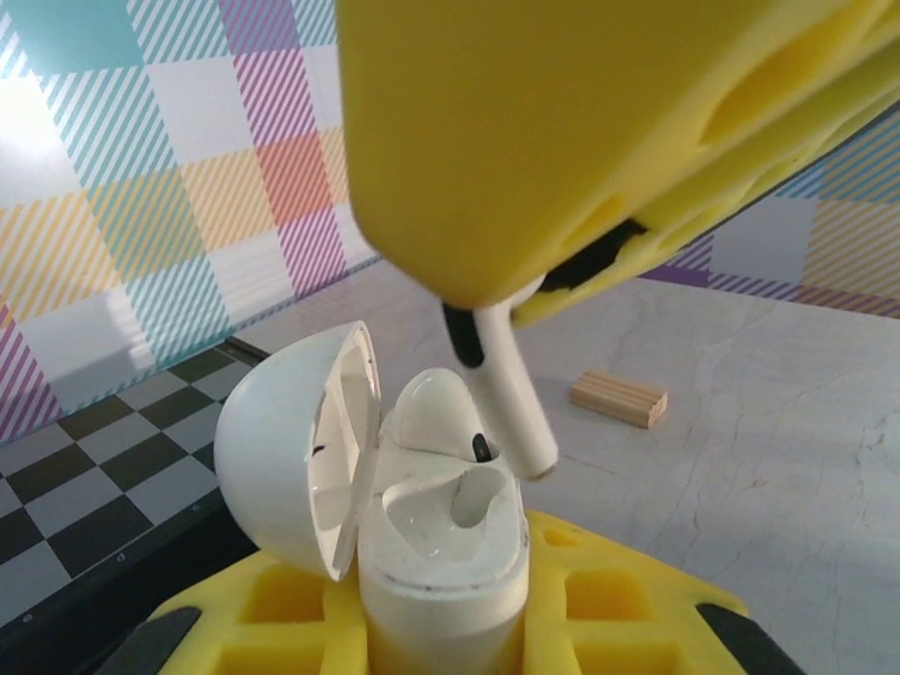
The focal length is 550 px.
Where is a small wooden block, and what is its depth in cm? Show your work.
Location: (636, 404)
Edges: (573, 385), (662, 412)
Apparent size = √((662 − 573)² + (412 − 385)²) = 93 px
Real size ≈ 6.2 cm
Depth = focal length × real size ÷ apparent size = 550 × 6.2 ÷ 93 = 36.7 cm
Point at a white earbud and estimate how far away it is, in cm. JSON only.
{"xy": [436, 418], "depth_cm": 8.0}
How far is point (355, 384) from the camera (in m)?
0.09
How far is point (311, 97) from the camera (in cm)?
62.4
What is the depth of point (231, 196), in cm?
57.2
